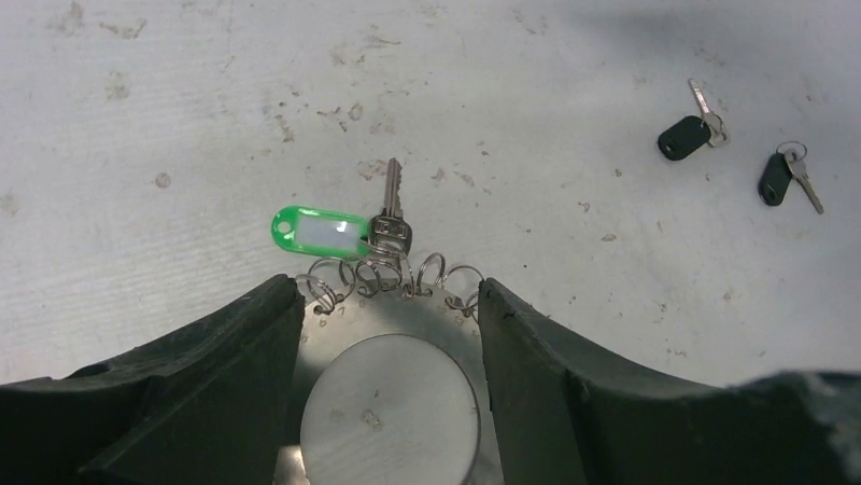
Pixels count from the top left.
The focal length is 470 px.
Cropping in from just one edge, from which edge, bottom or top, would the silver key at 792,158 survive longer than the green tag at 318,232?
bottom
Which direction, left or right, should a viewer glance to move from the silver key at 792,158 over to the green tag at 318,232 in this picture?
left
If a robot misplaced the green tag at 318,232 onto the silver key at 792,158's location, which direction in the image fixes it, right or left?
left
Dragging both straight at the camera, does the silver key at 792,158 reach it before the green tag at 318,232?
no
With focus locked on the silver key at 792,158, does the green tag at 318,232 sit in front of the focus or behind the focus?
in front of the focus
